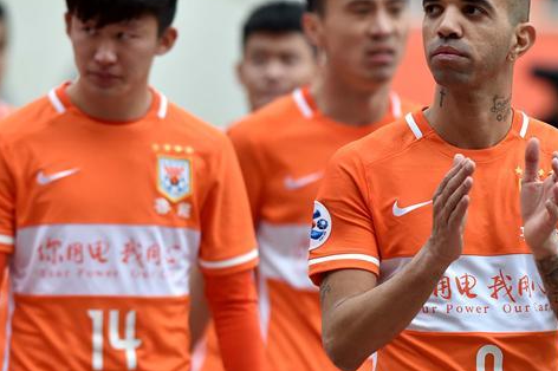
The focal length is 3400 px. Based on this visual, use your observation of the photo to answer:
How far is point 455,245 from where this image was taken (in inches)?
319

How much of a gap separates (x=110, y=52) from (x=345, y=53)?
248 cm

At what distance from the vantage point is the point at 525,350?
9.21 meters

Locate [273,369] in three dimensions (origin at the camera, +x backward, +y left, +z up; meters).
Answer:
(-12.89, 0.02, -0.70)

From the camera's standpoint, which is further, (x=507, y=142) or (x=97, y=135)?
(x=97, y=135)

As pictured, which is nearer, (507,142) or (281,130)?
(507,142)

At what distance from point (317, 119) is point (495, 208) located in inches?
164

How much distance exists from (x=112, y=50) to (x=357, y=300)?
244 cm

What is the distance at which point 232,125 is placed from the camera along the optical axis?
13619 mm

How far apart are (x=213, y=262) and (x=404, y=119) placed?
1.92 metres

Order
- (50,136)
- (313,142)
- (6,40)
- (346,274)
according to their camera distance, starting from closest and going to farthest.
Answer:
(346,274) → (50,136) → (313,142) → (6,40)

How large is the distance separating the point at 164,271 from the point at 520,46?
2112 millimetres

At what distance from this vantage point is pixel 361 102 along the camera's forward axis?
43.3 ft

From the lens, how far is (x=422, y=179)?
9.18 m

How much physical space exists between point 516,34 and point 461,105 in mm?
245

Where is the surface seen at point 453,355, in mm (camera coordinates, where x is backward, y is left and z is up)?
(-9137, -469, -457)

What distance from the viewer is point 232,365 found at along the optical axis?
1144 centimetres

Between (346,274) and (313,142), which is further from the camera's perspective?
(313,142)

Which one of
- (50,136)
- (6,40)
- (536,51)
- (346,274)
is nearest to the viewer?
(346,274)

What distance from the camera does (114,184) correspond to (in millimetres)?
10921

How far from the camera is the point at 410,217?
9127 millimetres

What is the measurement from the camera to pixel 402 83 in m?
44.5

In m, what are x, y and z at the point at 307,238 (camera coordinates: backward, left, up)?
(-12.98, -0.11, -0.20)
